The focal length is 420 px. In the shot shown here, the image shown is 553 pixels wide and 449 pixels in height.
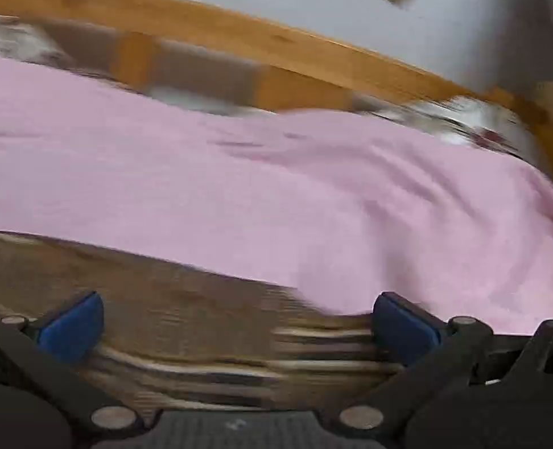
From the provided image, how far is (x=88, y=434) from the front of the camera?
52 millimetres

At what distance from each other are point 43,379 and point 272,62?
0.490 metres

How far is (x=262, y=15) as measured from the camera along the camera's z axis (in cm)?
53.0

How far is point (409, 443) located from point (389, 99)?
50.8cm

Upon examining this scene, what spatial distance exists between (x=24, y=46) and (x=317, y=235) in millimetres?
463

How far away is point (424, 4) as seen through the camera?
1.689 feet

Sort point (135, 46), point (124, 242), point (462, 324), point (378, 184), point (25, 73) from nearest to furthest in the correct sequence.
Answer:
point (462, 324) < point (124, 242) < point (378, 184) < point (25, 73) < point (135, 46)

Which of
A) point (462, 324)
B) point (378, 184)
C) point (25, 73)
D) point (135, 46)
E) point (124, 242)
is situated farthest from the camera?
point (135, 46)

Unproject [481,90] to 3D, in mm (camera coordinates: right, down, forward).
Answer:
(312, -194, 557)

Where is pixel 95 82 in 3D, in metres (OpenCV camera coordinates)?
(-0.223, -0.175, 0.468)

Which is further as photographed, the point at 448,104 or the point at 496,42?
the point at 496,42

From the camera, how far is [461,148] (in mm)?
336

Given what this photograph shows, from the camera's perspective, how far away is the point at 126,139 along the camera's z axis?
0.380 m

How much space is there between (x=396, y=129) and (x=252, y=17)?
0.239m

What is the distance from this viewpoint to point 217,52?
49.5 cm

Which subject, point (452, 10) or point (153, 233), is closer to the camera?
point (153, 233)

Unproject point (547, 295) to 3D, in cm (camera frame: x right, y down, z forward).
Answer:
(18.4, 5.0, 24.0)

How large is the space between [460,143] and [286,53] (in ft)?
0.798

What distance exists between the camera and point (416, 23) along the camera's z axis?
52.6 cm

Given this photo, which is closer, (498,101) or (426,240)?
(426,240)

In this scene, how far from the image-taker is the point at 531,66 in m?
0.535

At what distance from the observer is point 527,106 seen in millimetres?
481

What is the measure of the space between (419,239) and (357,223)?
0.175ft
